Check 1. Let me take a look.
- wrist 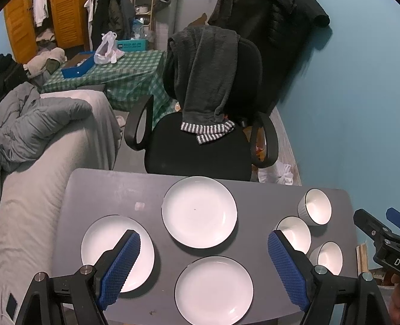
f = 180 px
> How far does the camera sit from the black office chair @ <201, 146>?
0.824 m.
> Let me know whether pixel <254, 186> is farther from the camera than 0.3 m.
Yes.
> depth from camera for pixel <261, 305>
0.325 m.
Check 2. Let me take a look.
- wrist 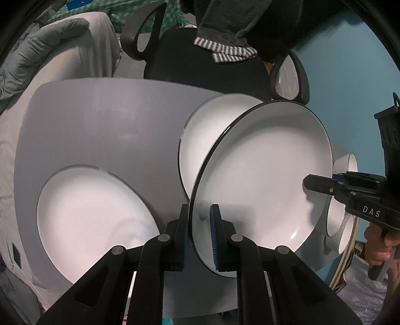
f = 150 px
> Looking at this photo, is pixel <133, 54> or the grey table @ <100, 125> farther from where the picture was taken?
Pixel <133, 54>.
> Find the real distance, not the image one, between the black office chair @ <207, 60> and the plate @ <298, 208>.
0.534 m.
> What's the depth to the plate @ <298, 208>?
0.147 m.
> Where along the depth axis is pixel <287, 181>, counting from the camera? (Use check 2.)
0.141 m.
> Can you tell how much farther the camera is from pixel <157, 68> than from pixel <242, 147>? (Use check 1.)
0.484 m.
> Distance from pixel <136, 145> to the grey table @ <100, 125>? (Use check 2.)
0.058 m.
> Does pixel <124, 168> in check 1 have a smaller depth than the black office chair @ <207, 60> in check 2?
No.
